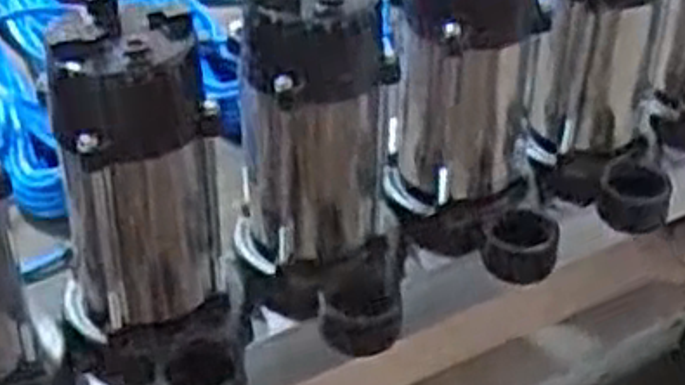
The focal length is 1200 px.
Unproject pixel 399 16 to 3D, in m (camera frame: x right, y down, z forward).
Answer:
(0.040, -0.123, 0.835)

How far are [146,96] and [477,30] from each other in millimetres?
239

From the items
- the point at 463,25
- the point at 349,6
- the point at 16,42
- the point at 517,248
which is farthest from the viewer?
the point at 16,42

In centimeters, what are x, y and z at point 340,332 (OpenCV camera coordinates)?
(-0.1, 9.7, 84.3)

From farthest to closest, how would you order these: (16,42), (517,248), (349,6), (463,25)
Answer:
(16,42) > (517,248) > (463,25) > (349,6)

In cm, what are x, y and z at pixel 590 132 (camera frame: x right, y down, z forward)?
(20.4, -4.9, 97.7)

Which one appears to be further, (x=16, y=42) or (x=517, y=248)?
(x=16, y=42)

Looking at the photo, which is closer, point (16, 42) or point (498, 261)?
point (498, 261)

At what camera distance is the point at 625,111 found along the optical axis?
0.979 meters

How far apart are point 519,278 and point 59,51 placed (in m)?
0.395

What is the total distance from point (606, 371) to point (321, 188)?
244mm

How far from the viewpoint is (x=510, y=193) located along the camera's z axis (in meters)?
0.929

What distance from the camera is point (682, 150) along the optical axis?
1.025 metres

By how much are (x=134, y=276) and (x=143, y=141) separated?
11.8cm

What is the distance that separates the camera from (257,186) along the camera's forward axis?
2.866 ft

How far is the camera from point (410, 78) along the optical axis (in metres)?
0.865

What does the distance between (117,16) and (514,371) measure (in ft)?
1.178

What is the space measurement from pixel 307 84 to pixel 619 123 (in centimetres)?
33.4

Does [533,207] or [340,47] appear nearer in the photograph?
[340,47]

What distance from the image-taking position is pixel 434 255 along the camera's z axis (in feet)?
3.008

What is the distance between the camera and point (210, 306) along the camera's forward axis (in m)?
0.800

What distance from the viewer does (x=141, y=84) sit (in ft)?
2.349

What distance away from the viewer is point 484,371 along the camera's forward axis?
0.841 metres
